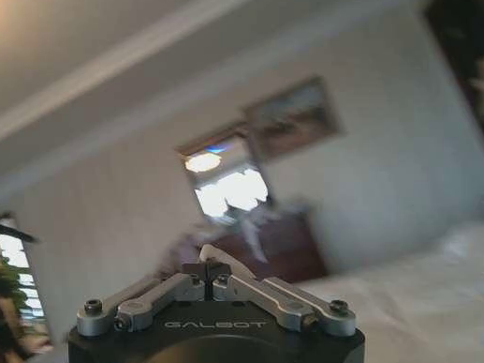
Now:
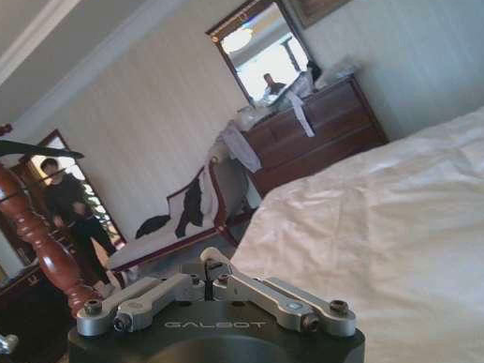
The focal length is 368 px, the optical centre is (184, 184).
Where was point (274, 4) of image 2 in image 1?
[242, 139]
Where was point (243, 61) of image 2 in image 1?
[204, 182]
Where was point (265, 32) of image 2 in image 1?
[229, 161]
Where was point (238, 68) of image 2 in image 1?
[199, 187]
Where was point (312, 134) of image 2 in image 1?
[264, 261]
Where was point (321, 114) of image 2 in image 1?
[274, 244]
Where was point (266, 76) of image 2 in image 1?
[224, 199]
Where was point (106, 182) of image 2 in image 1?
[49, 274]
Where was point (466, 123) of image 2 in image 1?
[397, 273]
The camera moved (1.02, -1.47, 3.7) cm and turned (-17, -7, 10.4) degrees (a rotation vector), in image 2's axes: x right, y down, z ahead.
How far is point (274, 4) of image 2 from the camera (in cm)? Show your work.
In image 1: (242, 139)
Lens distortion: small
Corrected for the turn = (242, 139) rotated by (17, 7, -10.4) degrees = (276, 2)
Disparity in x = 276 − 274 = 2 px, too small to triangulate
Estimated depth ≈ 324.2 cm
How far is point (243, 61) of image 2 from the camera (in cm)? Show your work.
In image 1: (204, 182)
Lens distortion: small
Corrected for the turn = (204, 182) rotated by (17, 7, -10.4) degrees = (241, 61)
Disparity in x = 241 − 243 = -2 px, too small to triangulate
Estimated depth ≈ 351.6 cm
